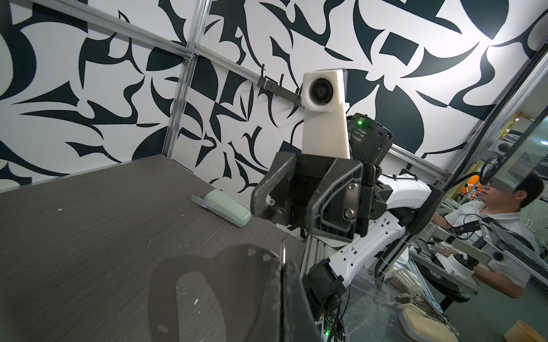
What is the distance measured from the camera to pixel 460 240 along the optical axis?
0.64m

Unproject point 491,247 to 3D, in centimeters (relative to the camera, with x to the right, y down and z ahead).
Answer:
(66.6, 25.1, 60.5)

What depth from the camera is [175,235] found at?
0.53m

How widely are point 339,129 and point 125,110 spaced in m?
0.76

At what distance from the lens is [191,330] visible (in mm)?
373

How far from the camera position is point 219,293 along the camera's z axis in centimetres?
45.3

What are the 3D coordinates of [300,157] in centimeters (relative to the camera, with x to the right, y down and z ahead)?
(2.0, -0.5, 18.7)

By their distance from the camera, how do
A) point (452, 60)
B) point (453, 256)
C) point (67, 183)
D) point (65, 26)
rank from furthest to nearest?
point (453, 256) → point (452, 60) → point (67, 183) → point (65, 26)

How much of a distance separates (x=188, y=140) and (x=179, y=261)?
1.782 ft

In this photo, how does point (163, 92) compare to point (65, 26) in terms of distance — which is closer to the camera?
point (65, 26)

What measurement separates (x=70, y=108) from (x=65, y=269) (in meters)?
0.39

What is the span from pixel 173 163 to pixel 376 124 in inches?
32.94

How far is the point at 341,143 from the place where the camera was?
0.17 m

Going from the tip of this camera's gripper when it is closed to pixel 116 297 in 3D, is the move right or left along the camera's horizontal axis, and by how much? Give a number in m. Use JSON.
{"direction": "left", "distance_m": 0.314}

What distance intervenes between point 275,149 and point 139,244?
505 millimetres

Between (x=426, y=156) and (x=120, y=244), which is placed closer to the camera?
(x=120, y=244)

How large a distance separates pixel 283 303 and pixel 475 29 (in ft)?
2.74

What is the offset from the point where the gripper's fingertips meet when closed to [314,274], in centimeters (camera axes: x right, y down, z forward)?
(8.3, 20.2, 37.3)

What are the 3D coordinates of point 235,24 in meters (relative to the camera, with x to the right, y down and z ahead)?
(-0.173, -0.486, 0.714)

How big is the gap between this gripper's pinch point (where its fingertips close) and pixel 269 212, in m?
0.05

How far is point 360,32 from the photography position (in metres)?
0.62

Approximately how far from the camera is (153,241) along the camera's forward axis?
492 mm

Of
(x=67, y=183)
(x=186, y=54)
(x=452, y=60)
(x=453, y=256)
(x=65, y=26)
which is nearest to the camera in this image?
(x=65, y=26)

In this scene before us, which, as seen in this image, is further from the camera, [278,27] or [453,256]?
[453,256]

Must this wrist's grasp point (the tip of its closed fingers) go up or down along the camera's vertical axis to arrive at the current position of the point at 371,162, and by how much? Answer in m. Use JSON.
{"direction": "up", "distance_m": 0.052}

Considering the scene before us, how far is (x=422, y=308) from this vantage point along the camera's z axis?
0.66 meters

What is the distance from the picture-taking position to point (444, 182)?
626 millimetres
